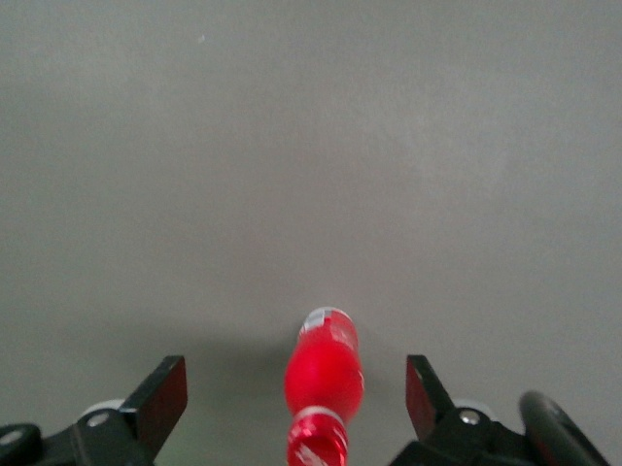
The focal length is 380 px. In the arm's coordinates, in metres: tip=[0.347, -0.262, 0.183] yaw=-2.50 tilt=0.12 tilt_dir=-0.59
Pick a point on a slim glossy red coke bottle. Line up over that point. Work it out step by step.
Slim glossy red coke bottle: pixel (323, 374)
Going straight down, the gripper lands at: (314, 286)
Error right in the image ~ 0.011 m
Error up in the image ~ -0.026 m
Image right, in the arm's axes = (cos(yaw), sin(yaw)) = (cos(-2.50), sin(-2.50)) = (-0.801, -0.598)
Image up, in the arm's axes = (-sin(yaw), cos(yaw)) = (0.598, -0.801)
Move = error right * image right + error up * image up = 0.011 * (-0.801, -0.598) + (-0.026) * (0.598, -0.801) = (-0.024, 0.014) m
Target = tip + move = (0.347, -0.262) + (-0.024, 0.014) = (0.323, -0.248) m
Distance to move = sqrt((-0.024)**2 + 0.014**2) = 0.028 m
Lined up already (within 0.02 m)? 0.028 >= 0.02, so no
